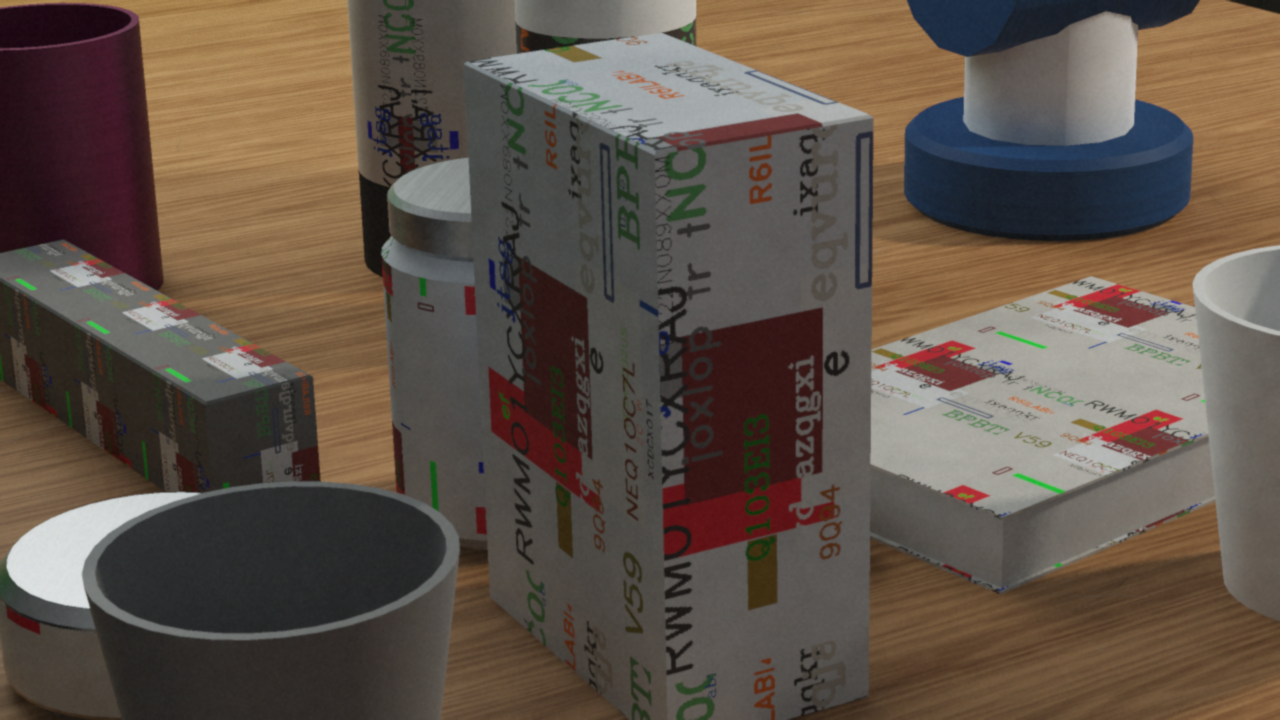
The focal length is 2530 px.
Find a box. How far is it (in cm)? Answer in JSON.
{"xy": [151, 376], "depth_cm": 81.4}
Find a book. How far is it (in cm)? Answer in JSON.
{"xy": [1038, 432], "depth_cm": 79.2}
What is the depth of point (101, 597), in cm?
55.9
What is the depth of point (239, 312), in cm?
99.4
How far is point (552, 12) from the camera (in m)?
0.90
